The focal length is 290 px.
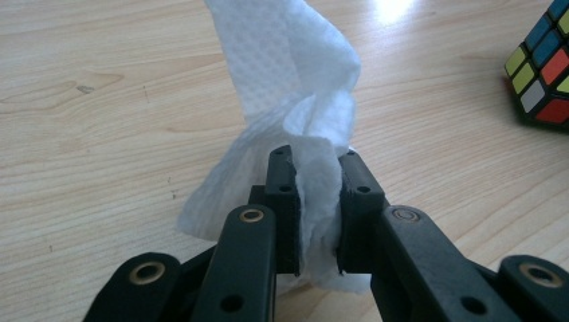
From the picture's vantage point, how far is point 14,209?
12.2 cm

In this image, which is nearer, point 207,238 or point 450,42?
point 207,238

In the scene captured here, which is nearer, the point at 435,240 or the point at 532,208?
the point at 435,240

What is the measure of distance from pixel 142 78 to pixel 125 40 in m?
0.042

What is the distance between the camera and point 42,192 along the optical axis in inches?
5.01

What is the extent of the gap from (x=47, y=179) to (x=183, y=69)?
93 mm

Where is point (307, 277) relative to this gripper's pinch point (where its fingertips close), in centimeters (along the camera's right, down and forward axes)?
(-0.1, 3.5, -0.6)

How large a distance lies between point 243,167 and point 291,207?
4.0cm

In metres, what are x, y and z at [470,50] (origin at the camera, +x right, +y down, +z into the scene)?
(0.140, -0.084, 0.218)

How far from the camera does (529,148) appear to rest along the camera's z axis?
16.5 centimetres

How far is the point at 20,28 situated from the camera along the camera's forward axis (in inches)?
7.51

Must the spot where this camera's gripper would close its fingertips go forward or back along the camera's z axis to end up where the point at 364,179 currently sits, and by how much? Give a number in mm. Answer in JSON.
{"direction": "back", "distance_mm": 32}

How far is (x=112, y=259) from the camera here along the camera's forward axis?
0.374ft

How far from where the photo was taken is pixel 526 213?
0.461ft

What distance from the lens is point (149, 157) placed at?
142 millimetres

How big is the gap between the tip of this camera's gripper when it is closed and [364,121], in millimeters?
71

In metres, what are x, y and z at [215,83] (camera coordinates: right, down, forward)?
(-0.042, -0.047, 0.176)

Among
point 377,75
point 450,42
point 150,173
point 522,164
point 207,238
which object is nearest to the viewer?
point 207,238

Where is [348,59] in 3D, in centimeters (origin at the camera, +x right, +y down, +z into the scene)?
(2.1, -3.4, 9.7)

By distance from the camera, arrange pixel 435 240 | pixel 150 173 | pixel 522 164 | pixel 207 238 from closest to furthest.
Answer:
pixel 435 240 → pixel 207 238 → pixel 150 173 → pixel 522 164

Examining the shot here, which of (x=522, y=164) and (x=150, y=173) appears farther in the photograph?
(x=522, y=164)

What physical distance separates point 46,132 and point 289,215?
14.3cm

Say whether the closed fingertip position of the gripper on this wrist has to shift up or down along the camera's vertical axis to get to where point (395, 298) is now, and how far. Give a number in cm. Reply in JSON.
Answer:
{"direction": "down", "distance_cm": 2.3}

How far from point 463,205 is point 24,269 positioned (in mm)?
188

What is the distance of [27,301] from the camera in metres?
0.104

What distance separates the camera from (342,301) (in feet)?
0.346
